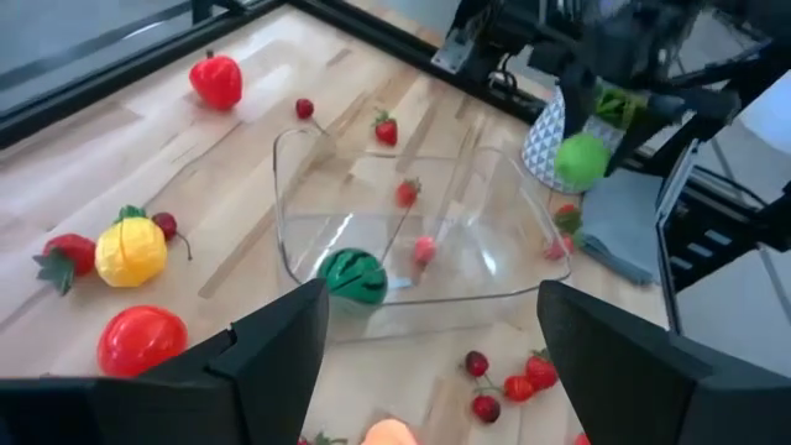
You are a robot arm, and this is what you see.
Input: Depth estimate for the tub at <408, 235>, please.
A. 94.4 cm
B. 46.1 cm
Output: B
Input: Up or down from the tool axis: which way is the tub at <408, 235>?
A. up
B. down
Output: B
